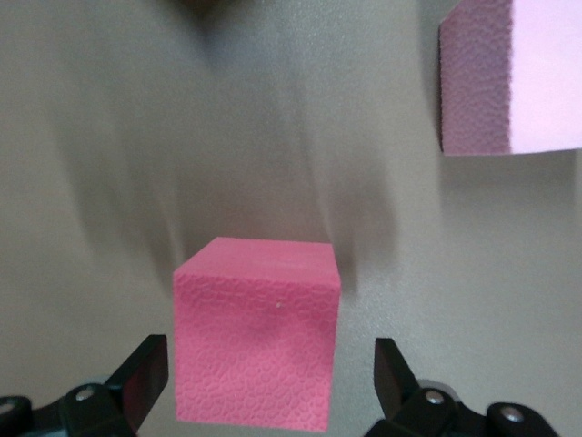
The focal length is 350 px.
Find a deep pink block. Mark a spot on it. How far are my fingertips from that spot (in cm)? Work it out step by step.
Where the fingertips would meet: pixel (271, 355), depth: about 16.4 cm
Deep pink block: pixel (257, 333), depth: about 12.5 cm
Forward = object depth - fingertip depth = 12.5 - 16.4 = -3.9 cm
Right of the fingertips: about -0.3 cm
Down from the fingertips: about -2.3 cm
Total distance = sqrt(forward^2 + right^2 + down^2) = sqrt((-3.9)^2 + (-0.3)^2 + (-2.3)^2) = 4.5 cm
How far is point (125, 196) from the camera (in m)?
0.179
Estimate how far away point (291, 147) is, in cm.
17.1
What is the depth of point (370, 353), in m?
0.190
